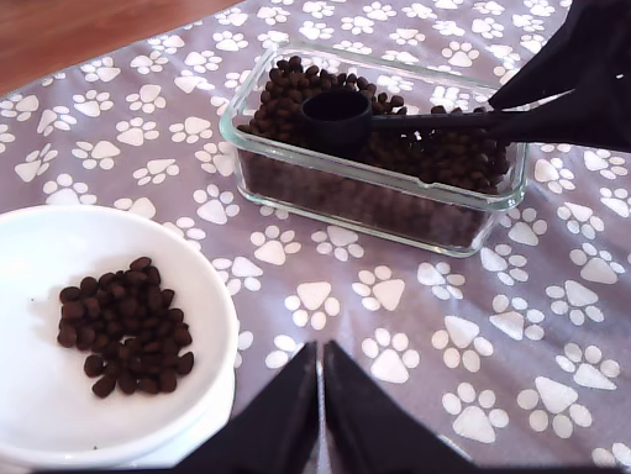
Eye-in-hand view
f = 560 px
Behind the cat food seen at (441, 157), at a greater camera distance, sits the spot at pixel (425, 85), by twelve centimetres.
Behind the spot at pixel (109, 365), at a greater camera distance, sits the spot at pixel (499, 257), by eleven centimetres.
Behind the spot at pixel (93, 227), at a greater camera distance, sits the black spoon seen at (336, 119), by ten centimetres.
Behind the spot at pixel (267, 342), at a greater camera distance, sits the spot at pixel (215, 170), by nine centimetres.
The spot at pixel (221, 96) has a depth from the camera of forty-five centimetres.
